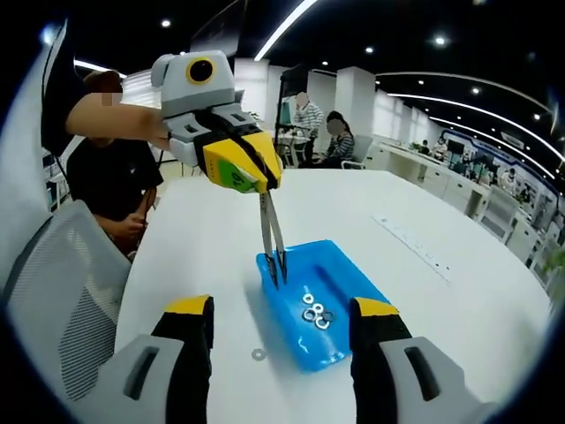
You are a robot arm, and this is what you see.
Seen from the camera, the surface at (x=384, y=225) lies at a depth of 44.2 cm.
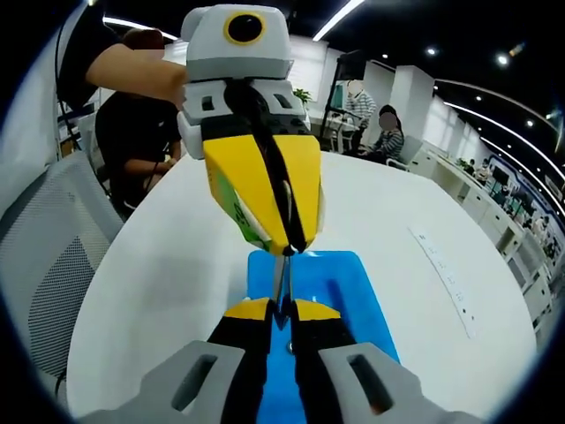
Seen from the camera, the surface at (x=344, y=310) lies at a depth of 18.9 cm.
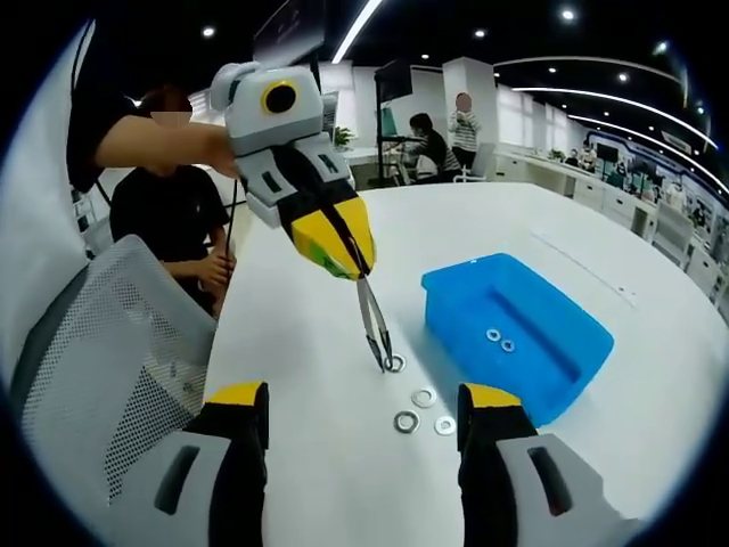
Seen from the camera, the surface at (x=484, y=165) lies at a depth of 193.5 cm.
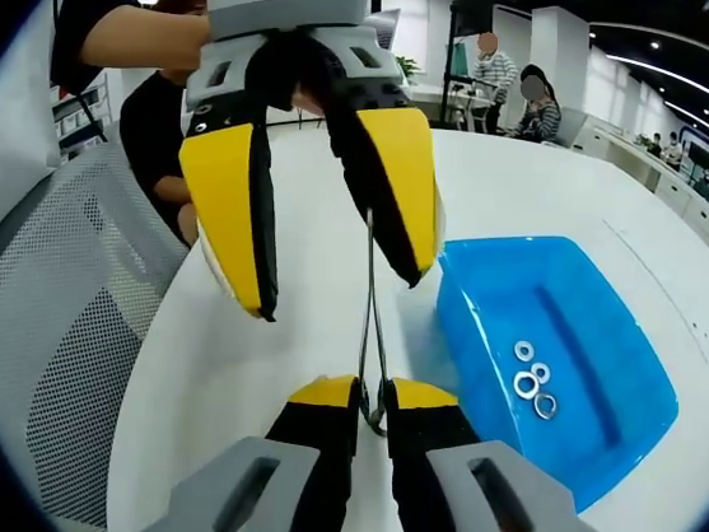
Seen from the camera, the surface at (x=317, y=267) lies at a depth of 22.5 cm.
